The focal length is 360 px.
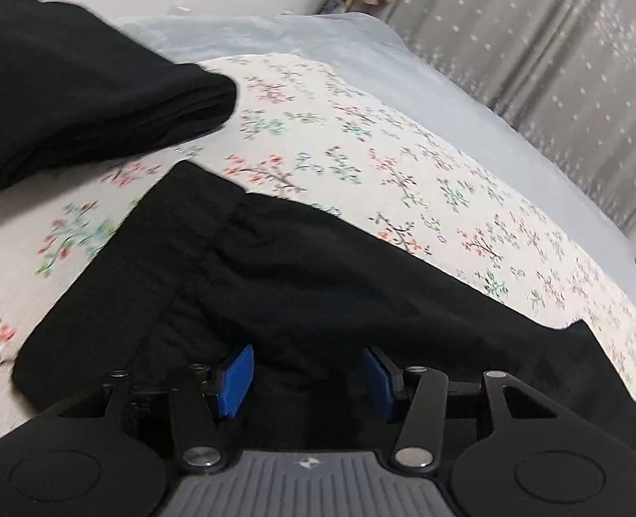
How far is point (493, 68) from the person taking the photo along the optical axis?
1.68m

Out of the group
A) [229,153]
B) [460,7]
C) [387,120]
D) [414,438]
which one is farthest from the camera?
[460,7]

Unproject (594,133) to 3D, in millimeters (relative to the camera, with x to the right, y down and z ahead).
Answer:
(1684, -773, 1600)

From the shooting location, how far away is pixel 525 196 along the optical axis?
0.56 metres

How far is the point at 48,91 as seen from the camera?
125 millimetres

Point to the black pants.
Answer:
[321,287]

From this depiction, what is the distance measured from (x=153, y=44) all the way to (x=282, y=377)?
357mm

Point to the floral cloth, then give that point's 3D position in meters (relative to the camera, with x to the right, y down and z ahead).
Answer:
[369,142], at (0.052, -0.116, 0.345)

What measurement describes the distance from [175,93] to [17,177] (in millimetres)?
106

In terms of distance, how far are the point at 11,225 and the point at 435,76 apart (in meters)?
1.13

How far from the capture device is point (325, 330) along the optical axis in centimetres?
14.3

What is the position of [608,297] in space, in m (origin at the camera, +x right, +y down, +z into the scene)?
(0.490, 0.060, 0.455)

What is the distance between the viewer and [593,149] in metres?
1.65

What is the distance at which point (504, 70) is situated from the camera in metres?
1.65

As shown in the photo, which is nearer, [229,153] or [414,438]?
[414,438]

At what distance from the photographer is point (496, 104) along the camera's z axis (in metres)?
1.78

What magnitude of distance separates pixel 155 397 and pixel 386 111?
1.511 feet

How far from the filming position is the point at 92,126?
14.5 cm

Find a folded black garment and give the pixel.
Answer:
(70,85)
